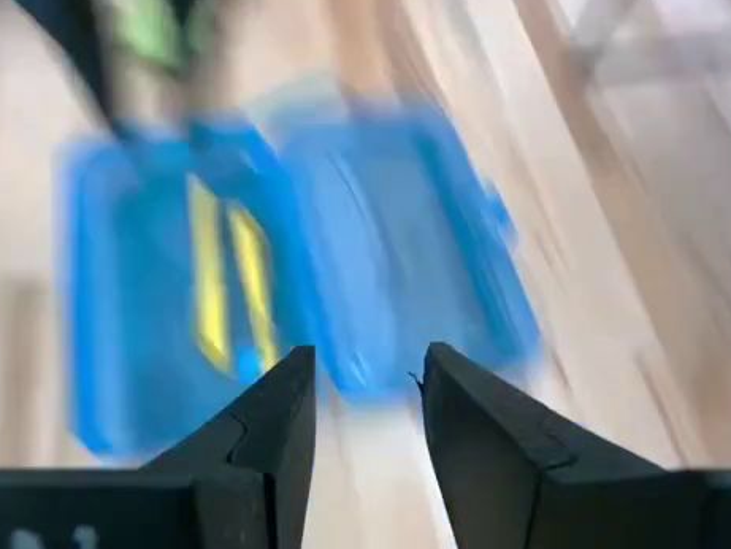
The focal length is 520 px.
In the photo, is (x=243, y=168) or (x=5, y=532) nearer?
(x=5, y=532)

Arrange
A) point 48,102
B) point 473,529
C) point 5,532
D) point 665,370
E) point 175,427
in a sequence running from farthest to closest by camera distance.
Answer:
1. point 48,102
2. point 665,370
3. point 175,427
4. point 473,529
5. point 5,532

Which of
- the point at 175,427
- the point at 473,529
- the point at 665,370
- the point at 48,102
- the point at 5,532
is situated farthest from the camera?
the point at 48,102

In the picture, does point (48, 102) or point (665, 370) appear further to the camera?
point (48, 102)

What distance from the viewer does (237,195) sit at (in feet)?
1.260

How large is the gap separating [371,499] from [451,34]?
393 mm

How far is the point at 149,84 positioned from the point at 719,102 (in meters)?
0.481

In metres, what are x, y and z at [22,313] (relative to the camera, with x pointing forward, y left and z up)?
(0.333, 0.236, -0.027)

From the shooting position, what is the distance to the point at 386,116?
1.391 feet

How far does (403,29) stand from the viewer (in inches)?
18.48

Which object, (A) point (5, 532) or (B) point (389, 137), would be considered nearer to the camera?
(A) point (5, 532)

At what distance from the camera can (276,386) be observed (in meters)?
0.082

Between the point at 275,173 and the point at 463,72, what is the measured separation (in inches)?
7.53

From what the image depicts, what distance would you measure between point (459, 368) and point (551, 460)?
0.032m

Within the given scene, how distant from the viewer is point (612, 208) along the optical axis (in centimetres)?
40.6

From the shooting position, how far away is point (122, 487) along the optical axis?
0.033 metres

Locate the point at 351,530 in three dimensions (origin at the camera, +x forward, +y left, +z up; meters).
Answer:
(0.299, 0.009, -0.150)

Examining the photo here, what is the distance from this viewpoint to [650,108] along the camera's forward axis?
0.450 meters

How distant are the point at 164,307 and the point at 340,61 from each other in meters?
0.261

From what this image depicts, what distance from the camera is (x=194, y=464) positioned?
0.057m

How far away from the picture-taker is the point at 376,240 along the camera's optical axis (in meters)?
0.378

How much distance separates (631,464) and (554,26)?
0.507 metres

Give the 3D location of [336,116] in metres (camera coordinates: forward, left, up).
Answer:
(0.423, 0.024, 0.130)
